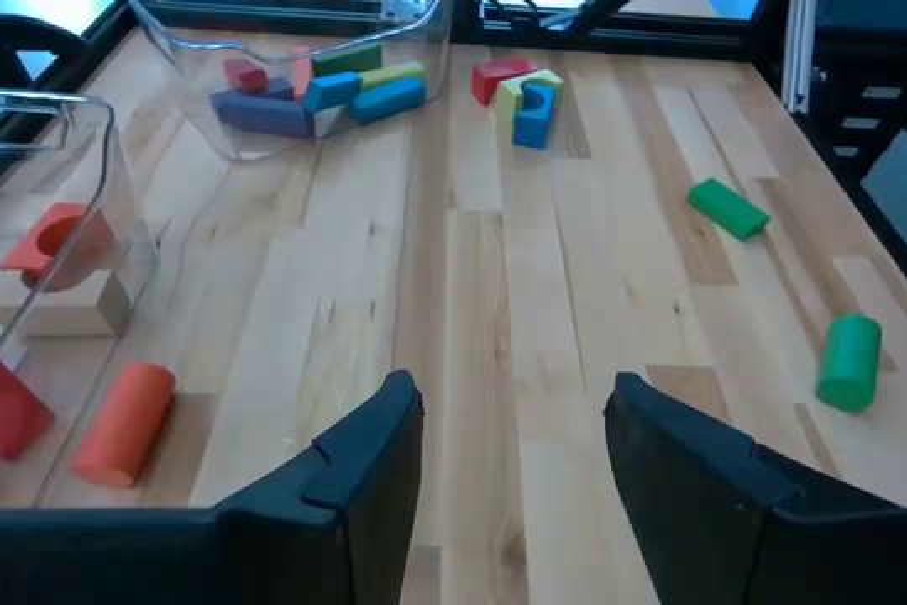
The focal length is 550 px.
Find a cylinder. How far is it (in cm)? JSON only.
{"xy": [111, 454], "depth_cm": 26.7}
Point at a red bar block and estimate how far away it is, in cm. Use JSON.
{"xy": [499, 69], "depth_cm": 53.7}
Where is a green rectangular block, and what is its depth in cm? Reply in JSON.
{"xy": [716, 200], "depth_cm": 44.9}
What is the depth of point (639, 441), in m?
0.089
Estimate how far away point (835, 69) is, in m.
0.647
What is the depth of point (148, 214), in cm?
41.5
